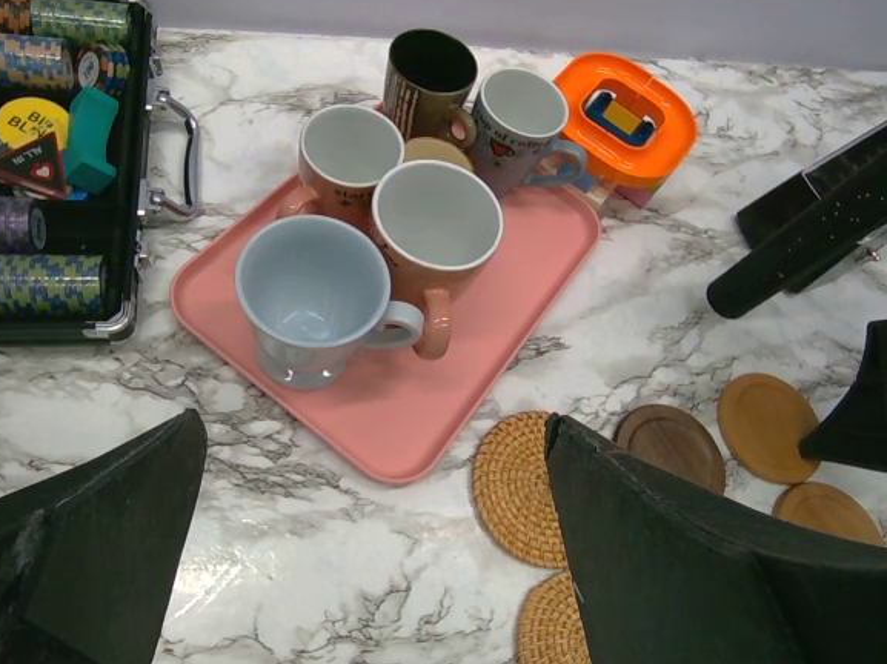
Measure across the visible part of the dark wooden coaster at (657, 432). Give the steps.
Actual size ≈ 8.1 cm
Edge pixels: (625, 418), (723, 462)
Size in the image = √((723 − 625)² + (462 − 418)²) = 107 px
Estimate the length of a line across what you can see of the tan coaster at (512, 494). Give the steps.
Actual size ≈ 9.6 cm
Edge pixels: (506, 418), (523, 560)
Size in the image = √((523 − 506)² + (560 − 418)²) = 143 px
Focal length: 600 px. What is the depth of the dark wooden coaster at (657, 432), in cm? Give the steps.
Depth = focal length × actual size / size in the image = 600 × 8.1 / 107 = 45.4 cm
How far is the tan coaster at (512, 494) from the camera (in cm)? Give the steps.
Depth = focal length × actual size / size in the image = 600 × 9.6 / 143 = 40.3 cm
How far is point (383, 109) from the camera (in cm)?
48.0
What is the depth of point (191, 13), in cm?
52.1
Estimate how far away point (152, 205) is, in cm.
41.2
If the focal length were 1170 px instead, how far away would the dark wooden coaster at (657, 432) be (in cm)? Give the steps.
Depth = focal length × actual size / size in the image = 1170 × 8.1 / 107 = 88.6 cm
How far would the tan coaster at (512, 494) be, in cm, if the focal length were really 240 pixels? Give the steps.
Depth = focal length × actual size / size in the image = 240 × 9.6 / 143 = 16.1 cm
